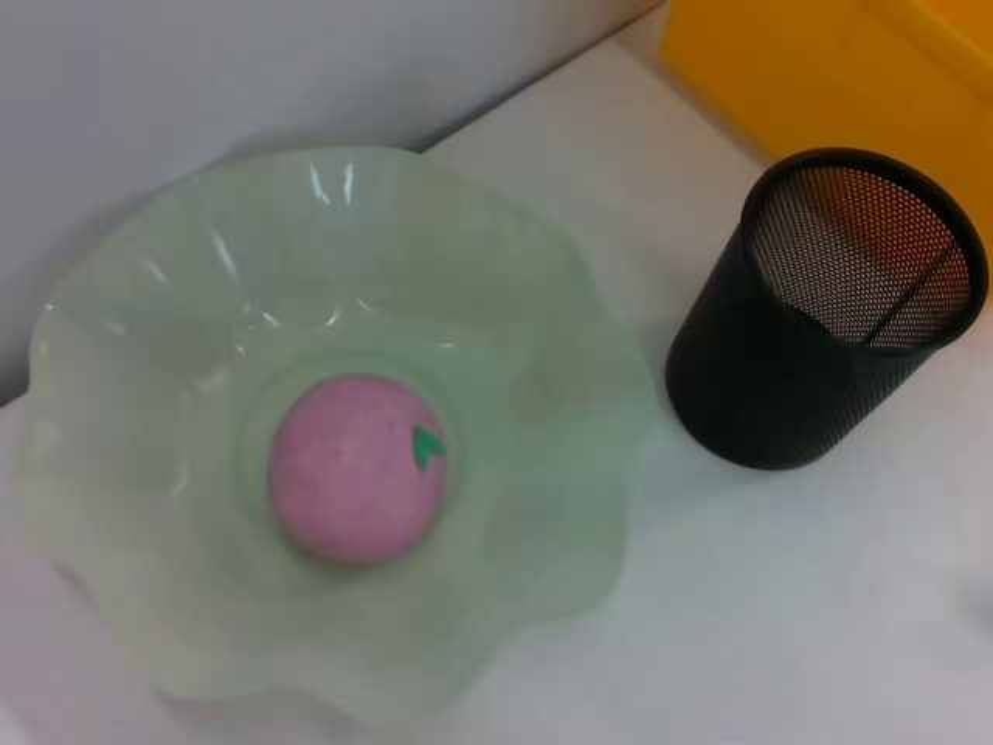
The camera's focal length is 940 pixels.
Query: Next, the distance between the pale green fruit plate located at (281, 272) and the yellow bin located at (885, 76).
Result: approx. 256 millimetres
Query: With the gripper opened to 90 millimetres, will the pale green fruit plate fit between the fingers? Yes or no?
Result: no
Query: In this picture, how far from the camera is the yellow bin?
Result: approx. 383 millimetres
